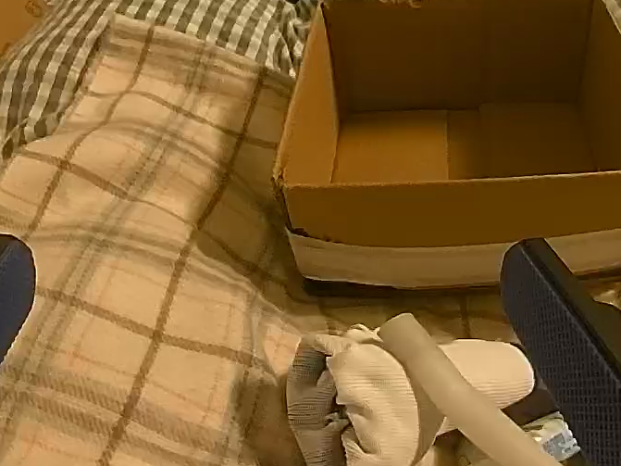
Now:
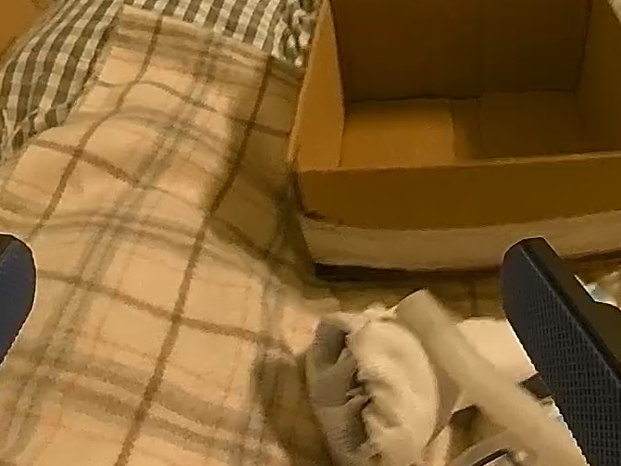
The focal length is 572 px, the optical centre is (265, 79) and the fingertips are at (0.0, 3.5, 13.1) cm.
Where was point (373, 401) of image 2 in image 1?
[352, 426]
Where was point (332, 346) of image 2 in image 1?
[312, 369]
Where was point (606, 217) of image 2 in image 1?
[603, 235]
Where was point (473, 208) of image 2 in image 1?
[465, 226]
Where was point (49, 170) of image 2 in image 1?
[36, 181]
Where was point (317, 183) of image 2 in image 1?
[304, 200]
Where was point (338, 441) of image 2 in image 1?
[316, 464]
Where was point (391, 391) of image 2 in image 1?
[371, 416]
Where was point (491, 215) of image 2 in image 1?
[485, 233]
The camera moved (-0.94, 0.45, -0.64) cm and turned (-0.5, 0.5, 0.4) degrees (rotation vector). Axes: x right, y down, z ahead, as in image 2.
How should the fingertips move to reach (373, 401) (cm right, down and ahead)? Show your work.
Same point in image 1: (352, 426)
Lens distortion: significant, but it mostly cancels in the depth
Without the rotation = (352, 426) rotated by (0.5, -0.5, -0.4) degrees = (349, 418)
Parallax in x = 349 - 373 = -24 px
Pixels from centre = 349 - 265 = 84 px
Depth = (focal length * move right - pixels from centre * move ahead) / parallax = (572 * (-0.94) - 84 * (-0.64)) / (-24) = (-537.68 - (-53.76)) / (-24) = -483.92 / (-24) = 20.2 cm
Right of the camera ~ 4.4 cm
Down from the camera ~ 13.0 cm
Offset = (right, down, depth) - fingertips = (4.4, 13.0, 20.2) - (0.0, 3.5, 13.1) = (4.4, 9.5, 7.1) cm
Would closing now pinch that exact spot? no
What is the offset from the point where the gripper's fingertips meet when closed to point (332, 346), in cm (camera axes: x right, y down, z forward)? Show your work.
Same point in image 1: (312, 369)
Lens distortion: significant, but it mostly cancels in the depth
Without the rotation = (312, 369) rotated by (0.5, -0.5, -0.4) degrees = (309, 362)
Parallax in x = 309 - 332 = -23 px
Pixels from centre = 309 - 265 = 44 px
Depth = (focal length * move right - pixels from centre * move ahead) / parallax = (572 * (-0.94) - 44 * (-0.64)) / (-23) = (-537.68 - (-28.16)) / (-23) = -509.52 / (-23) = 22.2 cm
Right of the camera ~ 2.8 cm
Down from the camera ~ 11.3 cm
Offset = (right, down, depth) - fingertips = (2.8, 11.3, 22.2) - (0.0, 3.5, 13.1) = (2.8, 7.8, 9.1) cm
Would closing now pinch that exact spot? no
